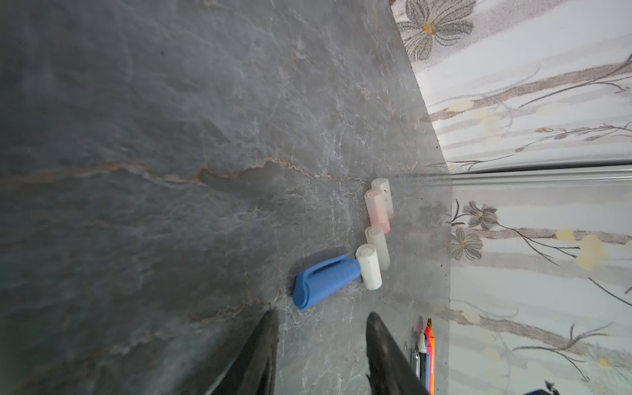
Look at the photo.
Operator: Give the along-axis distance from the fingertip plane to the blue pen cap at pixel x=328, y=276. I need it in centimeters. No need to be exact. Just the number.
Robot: 3
